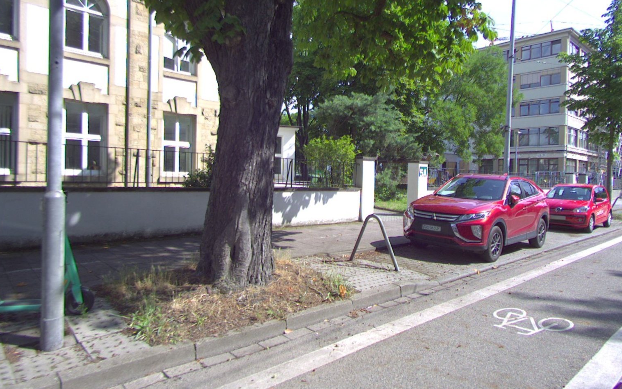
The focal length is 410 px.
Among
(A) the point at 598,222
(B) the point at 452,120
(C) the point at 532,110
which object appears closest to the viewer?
(A) the point at 598,222

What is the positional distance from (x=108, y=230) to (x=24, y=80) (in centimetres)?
705

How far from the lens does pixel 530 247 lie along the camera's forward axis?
9.51m

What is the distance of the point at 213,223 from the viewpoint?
480cm

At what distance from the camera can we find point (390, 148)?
67.5 feet

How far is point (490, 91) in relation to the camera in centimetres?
3118

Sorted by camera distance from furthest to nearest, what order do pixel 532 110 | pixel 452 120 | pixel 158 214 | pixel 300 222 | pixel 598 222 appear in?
1. pixel 532 110
2. pixel 452 120
3. pixel 598 222
4. pixel 300 222
5. pixel 158 214

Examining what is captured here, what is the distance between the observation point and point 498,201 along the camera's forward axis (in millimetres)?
8023

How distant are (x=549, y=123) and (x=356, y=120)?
46.8 metres

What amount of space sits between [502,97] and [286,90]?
28.8 metres

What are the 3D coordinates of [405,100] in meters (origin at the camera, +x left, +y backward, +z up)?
(-6.12, -26.34, 5.89)

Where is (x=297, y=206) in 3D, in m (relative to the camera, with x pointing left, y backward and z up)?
(0.34, -10.79, -0.29)

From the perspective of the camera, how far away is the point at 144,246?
293 inches

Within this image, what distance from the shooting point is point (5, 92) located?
11442 millimetres

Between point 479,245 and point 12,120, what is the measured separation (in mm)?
12654

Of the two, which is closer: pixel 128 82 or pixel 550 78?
pixel 128 82

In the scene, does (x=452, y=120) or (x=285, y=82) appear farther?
(x=452, y=120)

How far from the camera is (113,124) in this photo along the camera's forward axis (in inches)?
521

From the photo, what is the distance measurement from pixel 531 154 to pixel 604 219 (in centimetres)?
4916

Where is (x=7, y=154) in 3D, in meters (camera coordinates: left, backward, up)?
(8.89, -11.80, 1.13)

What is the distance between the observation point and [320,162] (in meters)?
11.5

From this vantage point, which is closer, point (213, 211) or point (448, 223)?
point (213, 211)

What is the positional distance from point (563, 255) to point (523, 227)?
0.99m
